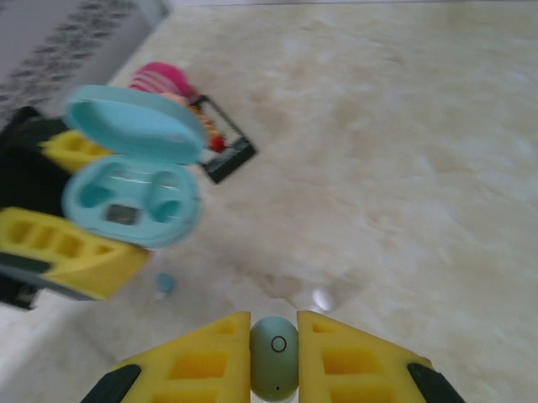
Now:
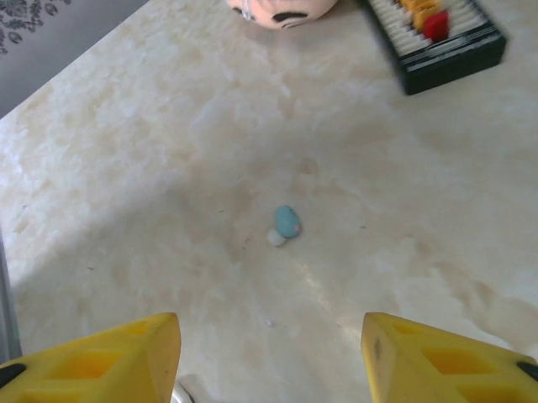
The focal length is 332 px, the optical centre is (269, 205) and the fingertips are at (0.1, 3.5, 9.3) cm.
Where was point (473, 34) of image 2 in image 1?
[237, 144]
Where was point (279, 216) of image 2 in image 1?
[158, 280]
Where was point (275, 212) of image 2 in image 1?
[156, 279]
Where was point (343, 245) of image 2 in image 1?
[199, 283]
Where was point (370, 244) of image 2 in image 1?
[212, 277]
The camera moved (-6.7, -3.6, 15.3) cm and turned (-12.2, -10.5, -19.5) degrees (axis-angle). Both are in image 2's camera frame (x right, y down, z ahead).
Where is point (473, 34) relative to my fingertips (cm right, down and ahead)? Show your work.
Match in image 1: (237, 144)
Lens distortion: small
Corrected for the turn = (237, 144) rotated by (12.2, 10.5, 19.5) degrees = (333, 70)
Shift in x = 333 − 473 = -140 px
Pixels from centre = 333 − 269 = 64 px
Depth = (focal length × move right − pixels from centre × move ahead) / shift = (332 × (-6.7) − 64 × 15.3) / (-140) = (-2224.4 − 979.2) / (-140) = -3203.6 / (-140) = 22.9 cm
Right of the camera ≈ 14.3 cm
Down from the camera ≈ -11.9 cm
From the fingertips = (right, down, depth) − fingertips = (14.3, -11.9, 22.9) − (0.1, 3.5, 9.3) = (14.2, -15.4, 13.6) cm
Would closing now pinch that exact spot? no
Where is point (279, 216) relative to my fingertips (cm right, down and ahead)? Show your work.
Match in image 1: (158, 280)
Lens distortion: small
Corrected for the turn = (158, 280) rotated by (12.2, 10.5, 19.5) degrees = (217, 179)
Shift in x = 217 − 279 = -62 px
Pixels from centre = 217 − 269 = -52 px
Depth = (focal length × move right − pixels from centre × move ahead) / shift = (332 × (-6.7) − (-52) × 15.3) / (-62) = (-2224.4 − (-795.6)) / (-62) = -1428.8 / (-62) = 23.0 cm
Right of the camera = (x − centre x) × depth / focal length = (279 − 269) × 23.0 / 332 = 0.7 cm
Down from the camera = (y − centre y) × depth / focal length = (216 − 205) × 23.0 / 332 = 0.8 cm
From the fingertips = (right, down, depth) − fingertips = (0.7, 0.8, 23.0) − (0.1, 3.5, 9.3) = (0.6, -2.7, 13.7) cm
Would closing now pinch that exact spot? no
